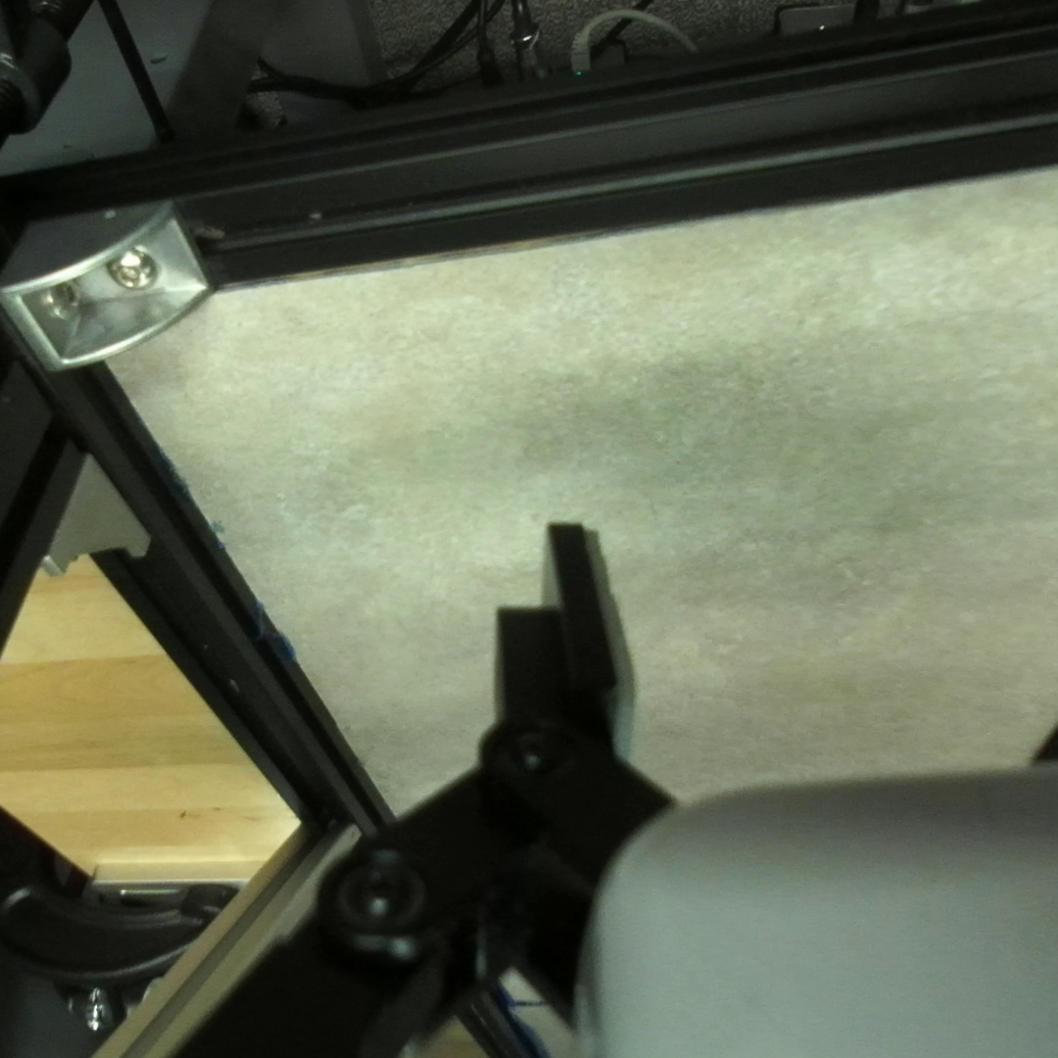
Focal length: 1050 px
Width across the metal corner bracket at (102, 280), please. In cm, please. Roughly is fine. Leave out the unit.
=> 3
